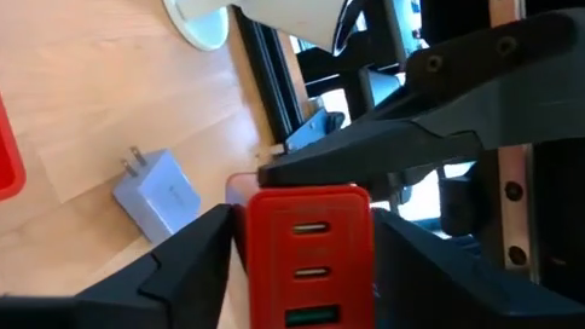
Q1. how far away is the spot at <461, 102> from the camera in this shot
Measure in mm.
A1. Looks like 97 millimetres.

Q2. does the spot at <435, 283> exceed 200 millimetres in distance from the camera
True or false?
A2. False.

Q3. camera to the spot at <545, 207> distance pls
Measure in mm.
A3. I'd say 124 millimetres.

